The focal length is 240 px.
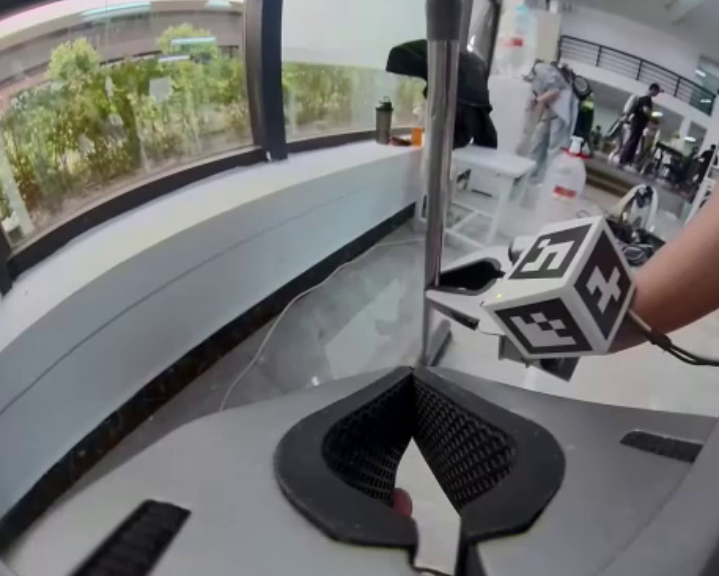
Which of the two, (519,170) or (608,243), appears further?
(519,170)

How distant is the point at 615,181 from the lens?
6.231 feet

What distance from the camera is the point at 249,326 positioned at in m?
0.706

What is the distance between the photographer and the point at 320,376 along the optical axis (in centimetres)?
63.0

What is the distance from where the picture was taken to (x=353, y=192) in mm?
795

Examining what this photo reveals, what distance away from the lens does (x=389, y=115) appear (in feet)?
3.140

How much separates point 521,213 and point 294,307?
148.6cm

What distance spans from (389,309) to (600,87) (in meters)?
5.322

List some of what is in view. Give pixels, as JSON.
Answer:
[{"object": "handle", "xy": [441, 87]}]

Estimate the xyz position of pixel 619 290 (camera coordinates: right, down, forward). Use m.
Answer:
(0.163, 0.008, 0.098)

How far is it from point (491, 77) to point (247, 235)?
1.675 meters

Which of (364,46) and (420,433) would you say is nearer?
(420,433)

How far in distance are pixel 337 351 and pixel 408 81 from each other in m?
1.550

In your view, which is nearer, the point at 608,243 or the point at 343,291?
the point at 608,243

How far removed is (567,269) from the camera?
9.9 cm

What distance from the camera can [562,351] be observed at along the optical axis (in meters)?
0.123

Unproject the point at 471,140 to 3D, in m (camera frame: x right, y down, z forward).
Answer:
(0.520, -0.708, 0.922)

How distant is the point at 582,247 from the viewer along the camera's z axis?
3.82 inches
